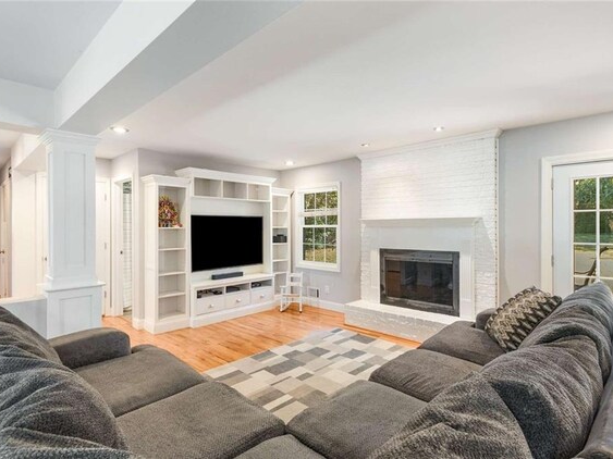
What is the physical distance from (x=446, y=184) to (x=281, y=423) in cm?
359

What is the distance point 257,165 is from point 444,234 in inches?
127

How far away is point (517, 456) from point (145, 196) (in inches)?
187

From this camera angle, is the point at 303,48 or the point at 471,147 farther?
the point at 471,147

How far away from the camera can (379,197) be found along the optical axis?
4.94 metres

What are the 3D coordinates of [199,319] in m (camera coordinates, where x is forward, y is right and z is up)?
(4.66, -1.47, -1.23)

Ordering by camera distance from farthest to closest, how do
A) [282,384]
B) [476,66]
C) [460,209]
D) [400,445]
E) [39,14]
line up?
[460,209] → [282,384] → [476,66] → [39,14] → [400,445]

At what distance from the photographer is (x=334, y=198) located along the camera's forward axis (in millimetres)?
5687

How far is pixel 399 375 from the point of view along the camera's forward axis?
199 centimetres

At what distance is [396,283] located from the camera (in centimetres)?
475

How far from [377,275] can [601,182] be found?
2.62 metres

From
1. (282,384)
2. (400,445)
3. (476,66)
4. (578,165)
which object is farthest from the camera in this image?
(578,165)

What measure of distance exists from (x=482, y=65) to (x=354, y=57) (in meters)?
0.89

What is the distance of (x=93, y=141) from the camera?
300 centimetres

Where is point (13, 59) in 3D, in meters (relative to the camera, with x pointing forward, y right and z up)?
(2.27, -1.98, 1.15)

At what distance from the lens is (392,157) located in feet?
15.6

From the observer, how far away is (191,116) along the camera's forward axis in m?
3.28

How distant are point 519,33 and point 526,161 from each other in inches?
86.6

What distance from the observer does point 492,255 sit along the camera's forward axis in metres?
3.94

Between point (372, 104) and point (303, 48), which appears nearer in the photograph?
point (303, 48)

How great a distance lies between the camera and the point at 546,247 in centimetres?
367

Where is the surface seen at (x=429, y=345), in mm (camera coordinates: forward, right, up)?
(2490, 881, -832)

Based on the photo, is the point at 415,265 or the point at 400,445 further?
the point at 415,265
